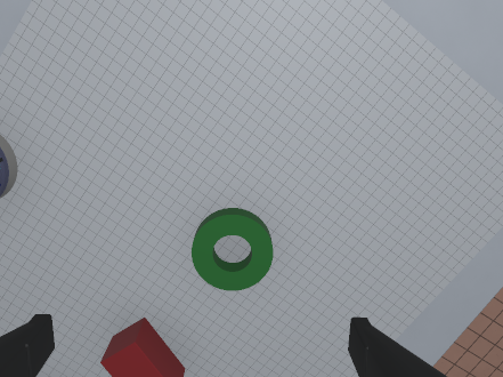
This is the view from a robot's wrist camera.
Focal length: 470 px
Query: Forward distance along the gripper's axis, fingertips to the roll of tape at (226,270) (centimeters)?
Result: Approx. 21.3 cm
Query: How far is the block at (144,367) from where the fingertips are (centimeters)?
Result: Approx. 24.6 cm
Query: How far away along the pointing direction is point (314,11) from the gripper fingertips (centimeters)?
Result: Approx. 22.7 cm
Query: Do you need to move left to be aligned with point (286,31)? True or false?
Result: False
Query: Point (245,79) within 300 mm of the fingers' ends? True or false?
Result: True
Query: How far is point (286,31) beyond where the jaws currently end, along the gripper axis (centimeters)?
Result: Approx. 22.7 cm
